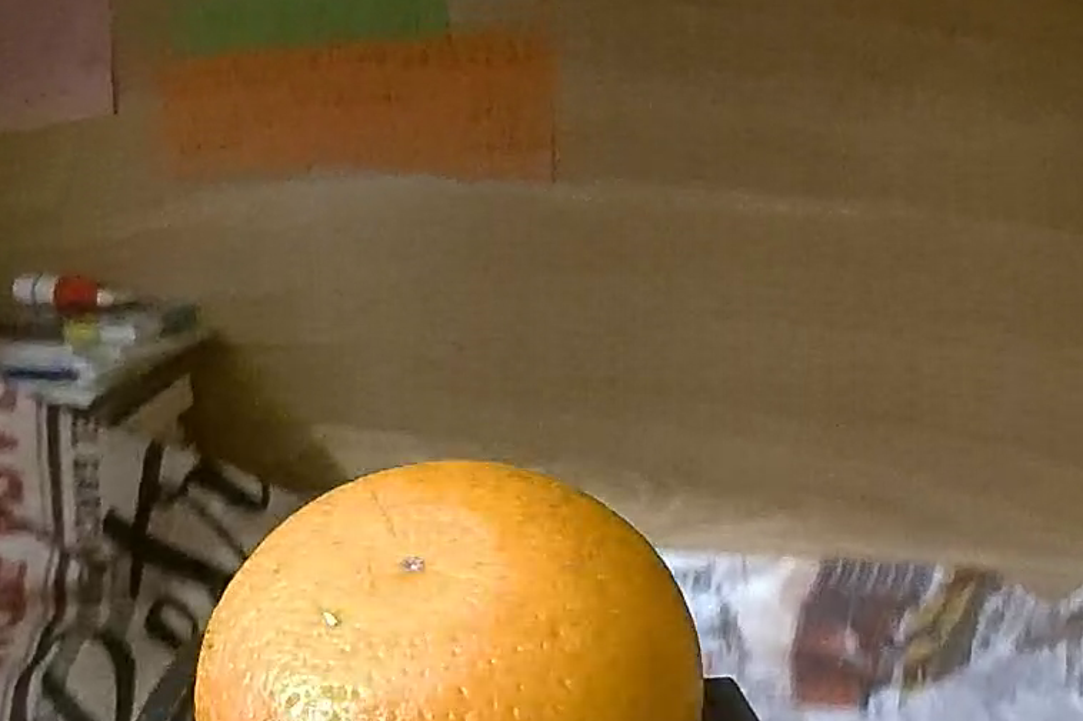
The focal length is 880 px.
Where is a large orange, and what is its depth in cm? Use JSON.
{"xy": [449, 676], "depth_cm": 8.6}
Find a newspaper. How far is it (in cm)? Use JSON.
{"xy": [27, 558], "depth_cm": 40.2}
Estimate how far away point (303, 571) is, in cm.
10.1
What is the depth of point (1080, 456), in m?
0.341
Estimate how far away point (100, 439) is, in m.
0.384
